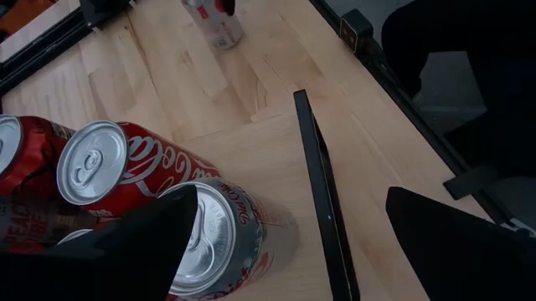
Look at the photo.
After exchanging the positions of the red Coca-Cola can at <34, 138> and the silver can at <243, 243>, would the camera see the silver can at <243, 243> as the nearer of the two? no
Suppose a radar at the camera lens pinged once. Would the echo off the red Coca-Cola can at <34, 138> arrive before the echo off the silver can at <243, 243>? no
Reading across the image the way English is read, which one comes later, the silver can at <243, 243> or the red Coca-Cola can at <34, 138>? the silver can
Which way does the red Coca-Cola can at <34, 138> slide in the picture if it's pulled away from the silver can at <243, 243>, right or left? left
